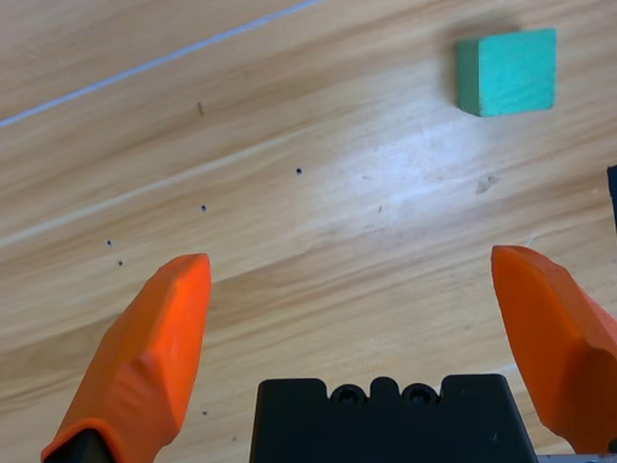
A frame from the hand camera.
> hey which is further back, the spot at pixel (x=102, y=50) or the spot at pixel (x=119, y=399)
It would be the spot at pixel (x=102, y=50).
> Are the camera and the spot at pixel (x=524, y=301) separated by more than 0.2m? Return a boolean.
False
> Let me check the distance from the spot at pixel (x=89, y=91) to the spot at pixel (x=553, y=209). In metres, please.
Close to 0.30m.
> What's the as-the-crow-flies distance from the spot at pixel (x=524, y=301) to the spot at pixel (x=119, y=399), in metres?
Somewhere around 0.10m.
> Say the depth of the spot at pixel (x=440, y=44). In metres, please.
I'd say 0.28m.
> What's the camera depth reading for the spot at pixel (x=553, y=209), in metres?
That's 0.31m.
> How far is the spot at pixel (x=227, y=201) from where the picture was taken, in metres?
0.31m from the camera.
